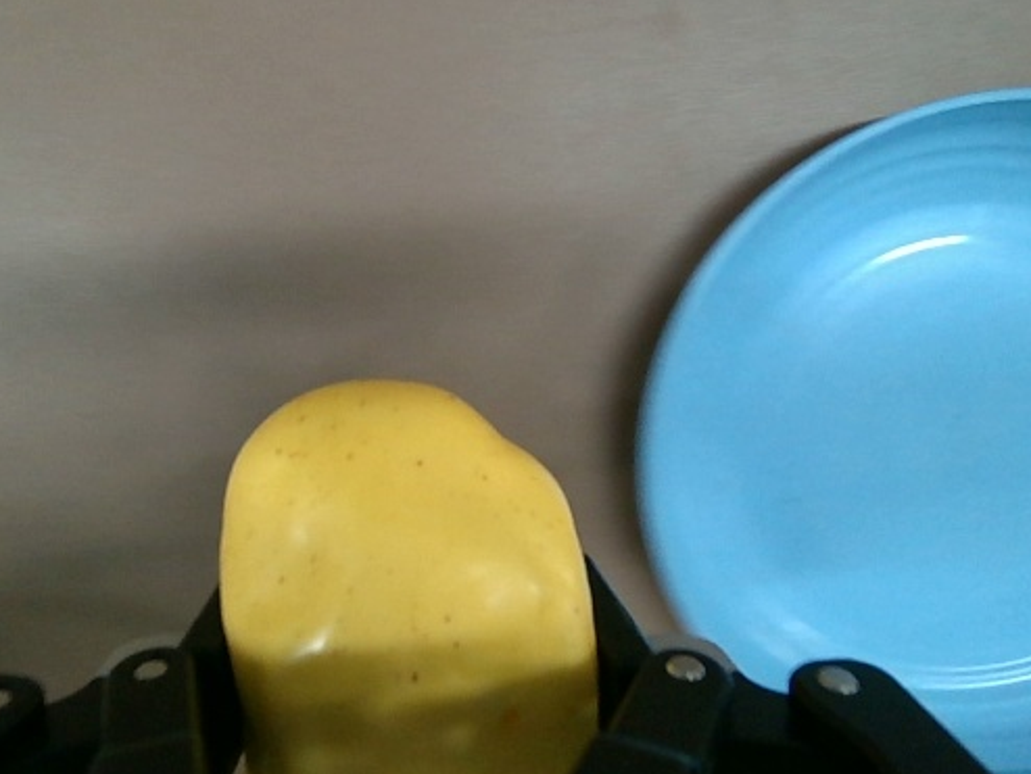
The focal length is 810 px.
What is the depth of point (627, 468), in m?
0.245
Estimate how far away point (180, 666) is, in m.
0.113
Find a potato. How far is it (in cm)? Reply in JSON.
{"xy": [410, 610], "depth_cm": 11.1}
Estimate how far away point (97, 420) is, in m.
0.253
